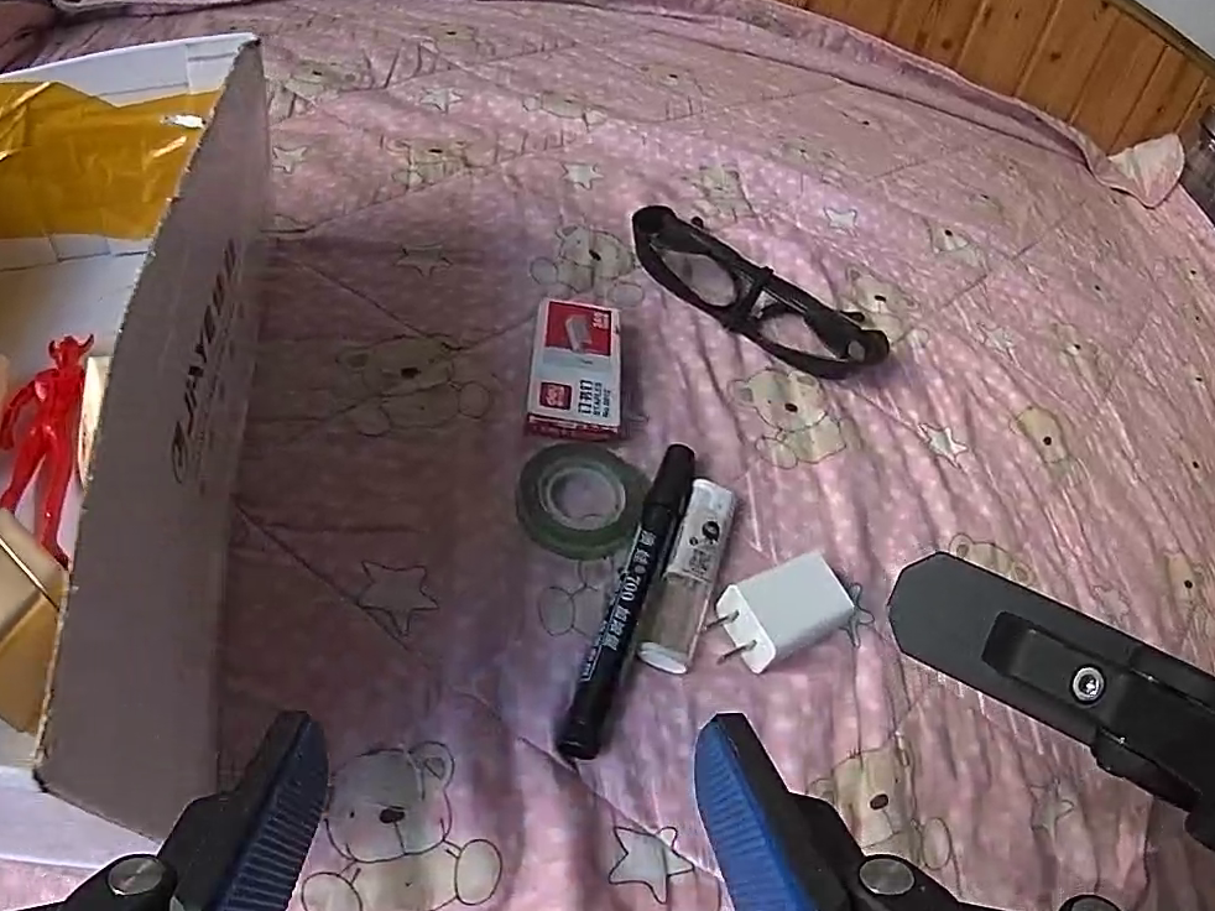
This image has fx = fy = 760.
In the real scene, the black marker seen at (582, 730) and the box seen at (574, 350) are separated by 16.3 cm, point to point.
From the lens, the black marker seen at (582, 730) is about 24.0 cm away.
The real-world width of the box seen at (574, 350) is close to 3.8 cm.
